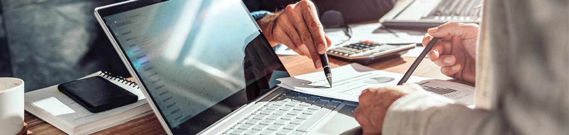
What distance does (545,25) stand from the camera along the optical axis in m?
0.31

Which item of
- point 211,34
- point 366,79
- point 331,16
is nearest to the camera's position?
point 211,34

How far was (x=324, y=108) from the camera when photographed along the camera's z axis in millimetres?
615

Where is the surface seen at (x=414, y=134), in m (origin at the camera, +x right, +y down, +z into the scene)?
(0.13, 0.07, 0.43)

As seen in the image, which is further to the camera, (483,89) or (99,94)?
(99,94)

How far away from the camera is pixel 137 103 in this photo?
66 cm

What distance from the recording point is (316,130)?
54 cm

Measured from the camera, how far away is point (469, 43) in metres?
0.83

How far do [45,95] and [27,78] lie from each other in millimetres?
1325

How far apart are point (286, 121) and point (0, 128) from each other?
0.36 meters

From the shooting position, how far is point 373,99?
0.54 metres

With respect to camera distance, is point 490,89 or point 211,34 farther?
point 211,34

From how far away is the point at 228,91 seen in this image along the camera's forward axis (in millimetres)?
628

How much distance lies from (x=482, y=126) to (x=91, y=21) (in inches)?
74.2

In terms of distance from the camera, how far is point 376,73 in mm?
837

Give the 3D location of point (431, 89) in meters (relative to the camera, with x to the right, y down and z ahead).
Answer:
(0.25, 0.04, 0.72)

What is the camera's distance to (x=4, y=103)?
0.52 m

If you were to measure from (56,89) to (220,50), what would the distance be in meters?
0.31

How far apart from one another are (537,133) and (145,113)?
0.52m

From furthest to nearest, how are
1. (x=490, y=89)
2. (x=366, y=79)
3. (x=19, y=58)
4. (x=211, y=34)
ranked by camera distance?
(x=19, y=58), (x=366, y=79), (x=211, y=34), (x=490, y=89)

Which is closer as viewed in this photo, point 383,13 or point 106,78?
point 106,78

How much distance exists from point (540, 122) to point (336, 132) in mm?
250

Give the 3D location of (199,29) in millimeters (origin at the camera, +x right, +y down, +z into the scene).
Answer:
(-130, -58, 651)
